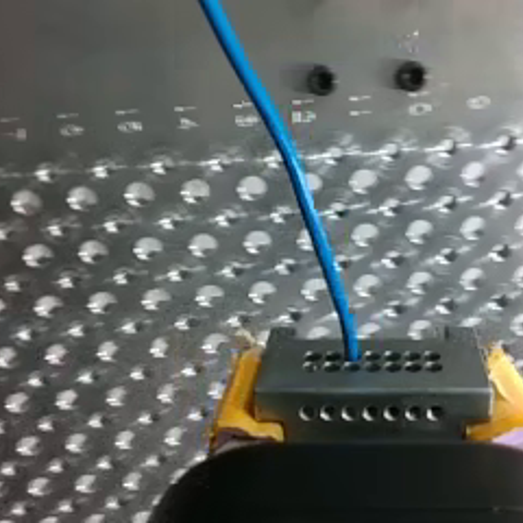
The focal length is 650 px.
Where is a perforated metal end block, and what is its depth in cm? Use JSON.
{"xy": [412, 393], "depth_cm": 11.1}
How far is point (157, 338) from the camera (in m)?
0.253
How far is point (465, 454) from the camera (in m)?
0.083
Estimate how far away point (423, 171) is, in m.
0.234
